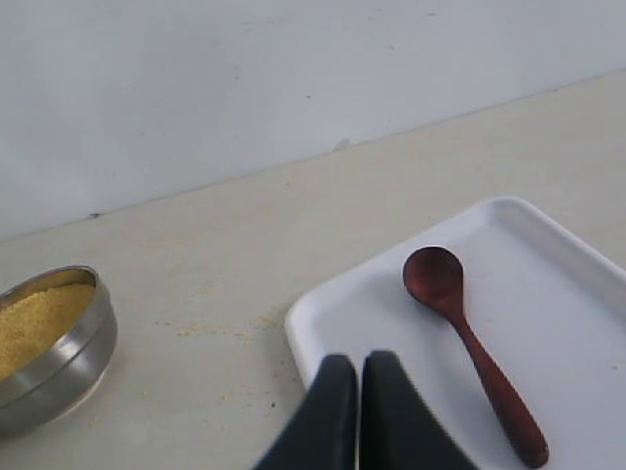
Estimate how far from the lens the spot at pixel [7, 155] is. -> 80.9 cm
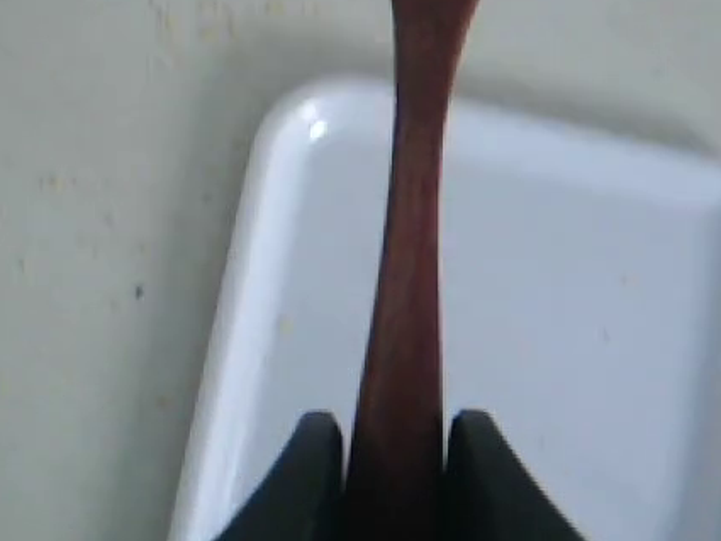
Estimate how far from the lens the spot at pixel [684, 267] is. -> 29.8 cm
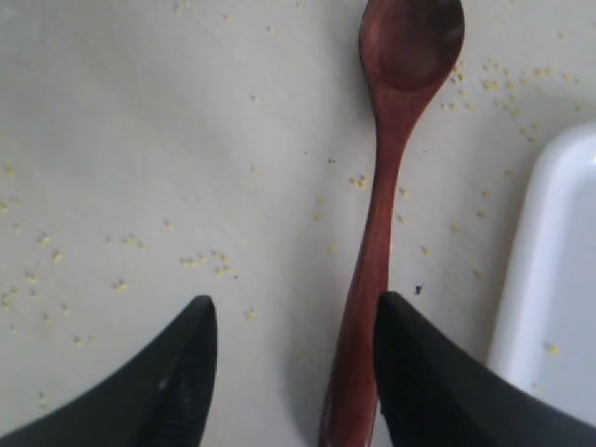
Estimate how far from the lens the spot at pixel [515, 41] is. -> 19.8 cm
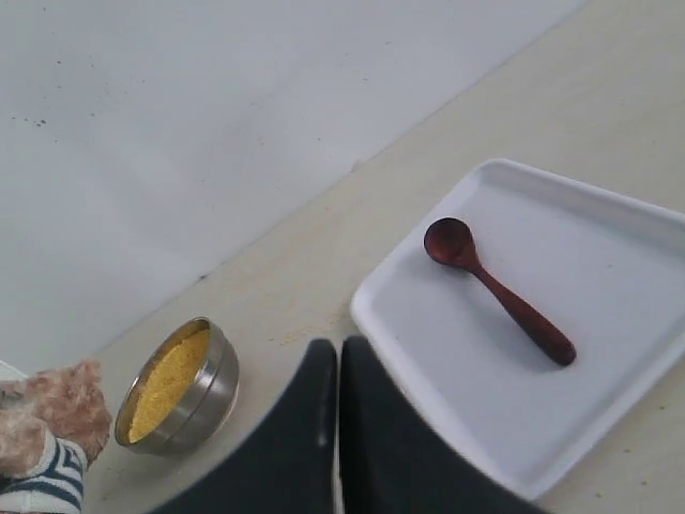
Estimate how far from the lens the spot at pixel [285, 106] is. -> 66.3 cm
